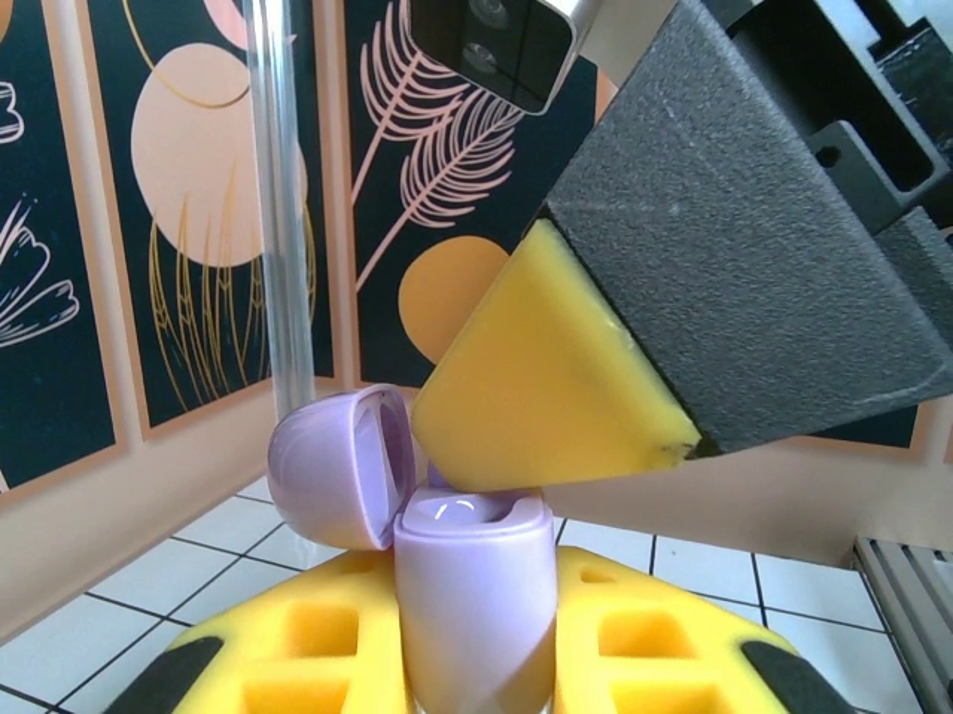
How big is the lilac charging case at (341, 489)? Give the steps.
Real size ≈ 2.0 cm
Opposite edges: (341, 394), (341, 548)
Size in the image = 548 - 394 = 154 px
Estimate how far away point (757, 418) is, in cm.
6.8
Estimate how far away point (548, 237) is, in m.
0.07
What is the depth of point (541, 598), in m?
0.07
